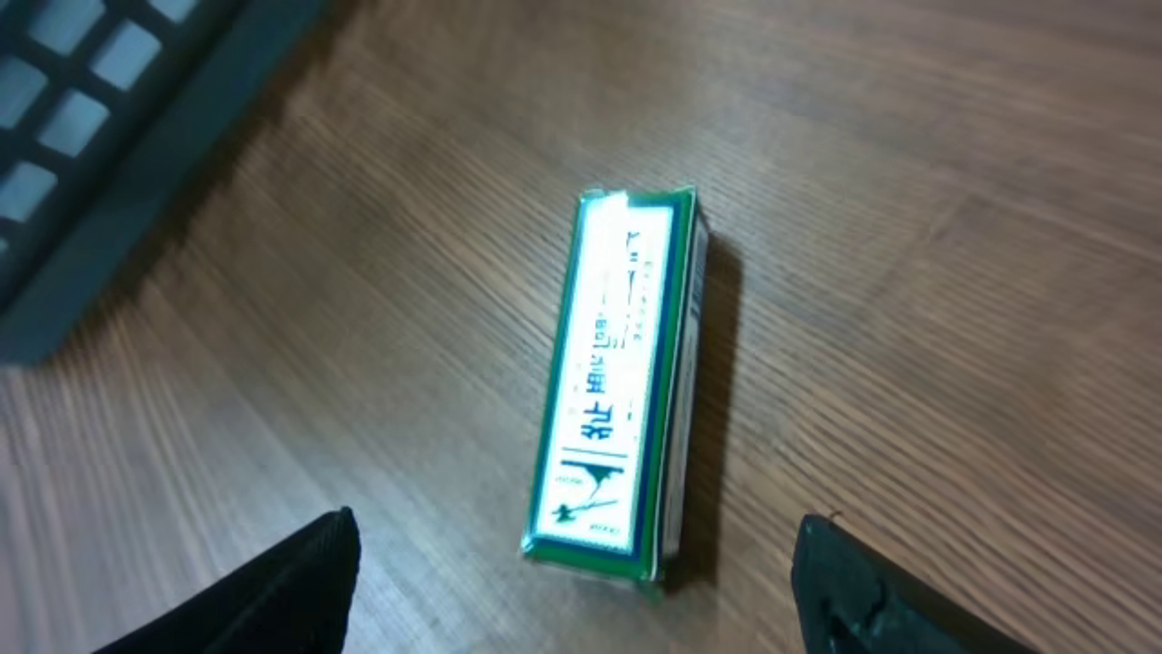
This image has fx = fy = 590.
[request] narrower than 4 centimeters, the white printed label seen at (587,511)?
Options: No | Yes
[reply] Yes
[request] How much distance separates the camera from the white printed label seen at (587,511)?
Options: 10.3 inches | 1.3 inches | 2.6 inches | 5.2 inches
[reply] 5.2 inches
